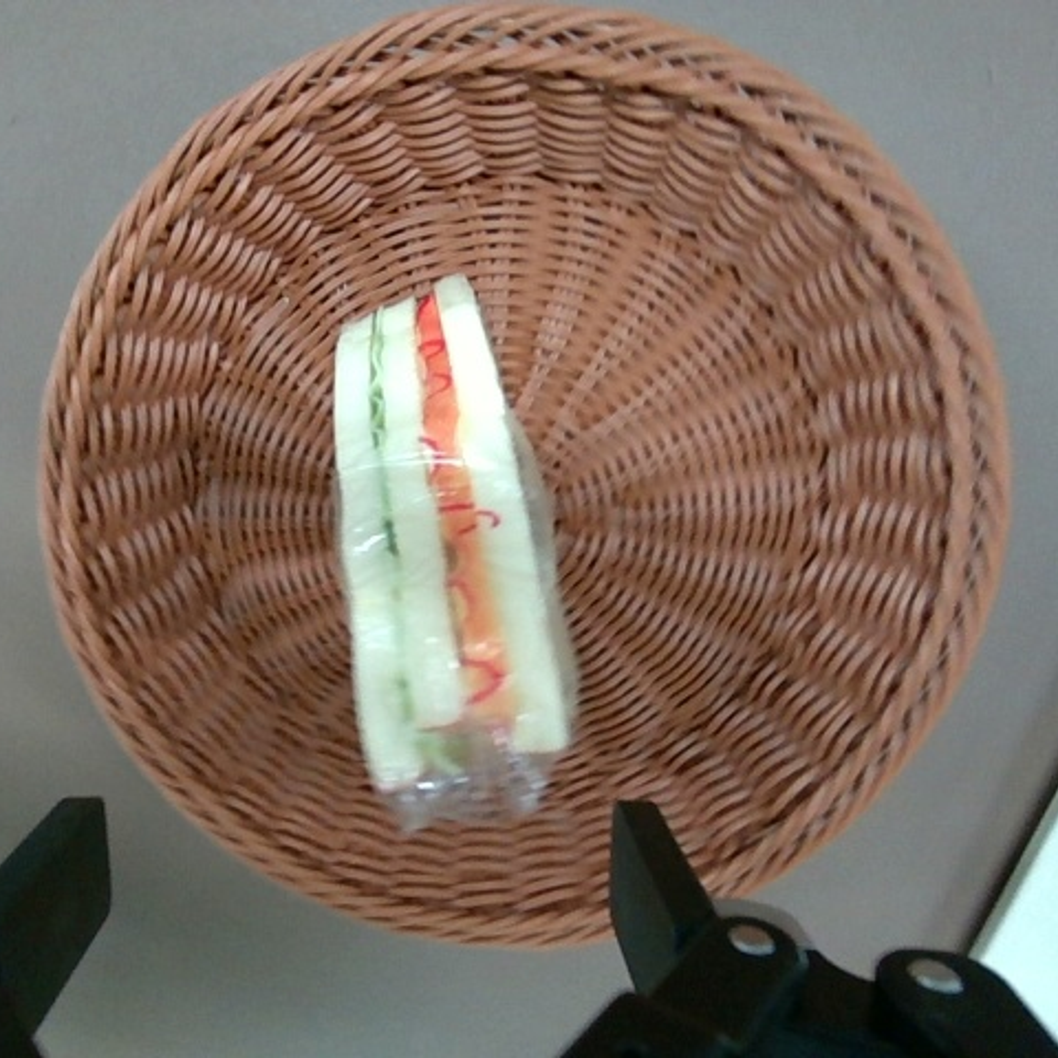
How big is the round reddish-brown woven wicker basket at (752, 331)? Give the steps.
Physical span ≈ 28.6 cm
Opposite edges: (146, 183), (900, 763)
Span in the image = √((900 - 146)² + (763 - 183)²) = 951 px
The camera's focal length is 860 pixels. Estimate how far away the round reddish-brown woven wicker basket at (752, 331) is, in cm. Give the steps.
Depth = focal length × physical span / span in the image = 860 × 28.6 / 951 = 25.9 cm
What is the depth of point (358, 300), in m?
0.286
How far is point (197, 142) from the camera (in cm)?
23.7
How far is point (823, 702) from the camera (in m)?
0.283
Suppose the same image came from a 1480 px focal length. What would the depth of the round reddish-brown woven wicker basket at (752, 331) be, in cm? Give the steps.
Depth = focal length × physical span / span in the image = 1480 × 28.6 / 951 = 44.5 cm
